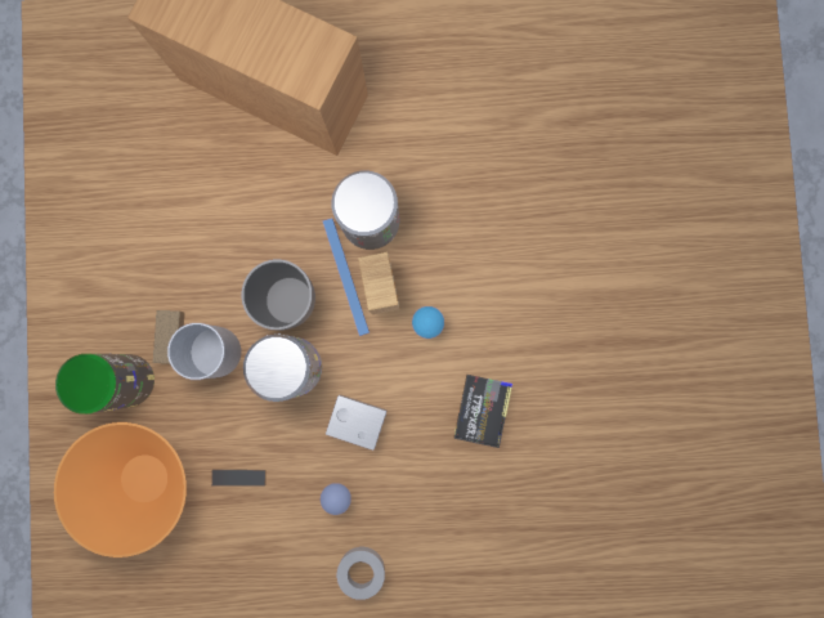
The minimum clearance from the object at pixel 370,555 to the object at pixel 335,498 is 48 millimeters.
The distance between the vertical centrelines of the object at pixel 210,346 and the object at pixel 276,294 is 113 millimeters.
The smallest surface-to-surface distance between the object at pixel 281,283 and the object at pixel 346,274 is 37 millimeters.
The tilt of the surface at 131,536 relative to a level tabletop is 59 deg.
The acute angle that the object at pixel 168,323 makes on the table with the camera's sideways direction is 87 deg.
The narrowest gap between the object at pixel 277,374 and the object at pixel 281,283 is 6 millimeters.
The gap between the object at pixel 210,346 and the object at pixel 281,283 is 40 millimeters.
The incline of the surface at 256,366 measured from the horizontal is 0 deg.
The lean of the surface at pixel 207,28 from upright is 90 deg.
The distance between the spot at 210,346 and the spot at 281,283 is 119 millimeters.
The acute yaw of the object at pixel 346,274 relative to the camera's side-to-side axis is 72 deg.
